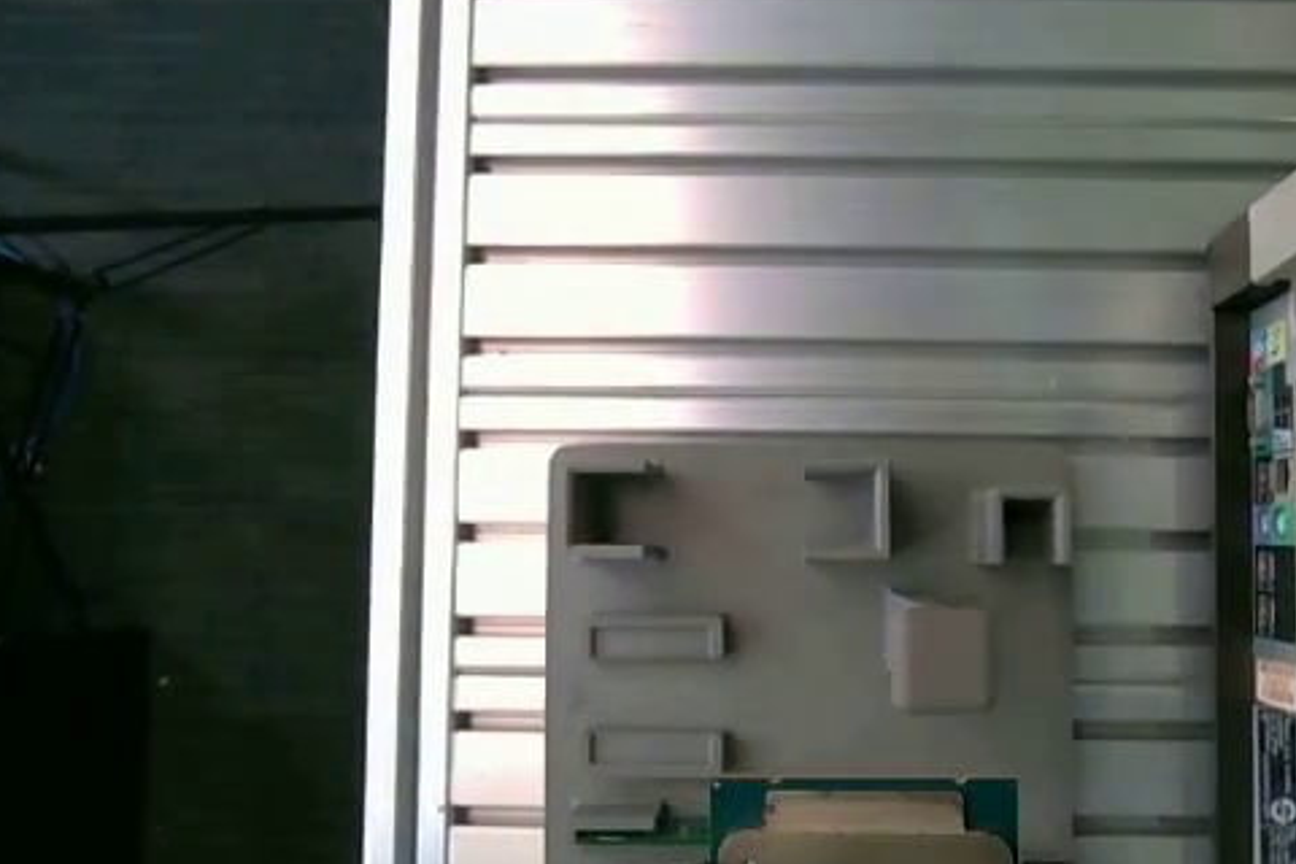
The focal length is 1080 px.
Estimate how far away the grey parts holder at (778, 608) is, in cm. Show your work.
True span ≈ 21.8 cm
Opposite edges: (545, 693), (1071, 684)
Span in the image = √((1071 − 545)² + (693 − 684)²) = 526 px
Distance from the camera = focal length × true span ÷ span in the image = 1080 × 21.8 ÷ 526 = 44.8 cm
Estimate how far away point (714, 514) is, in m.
0.448
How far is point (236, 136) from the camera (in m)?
1.335
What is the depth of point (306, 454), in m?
1.303
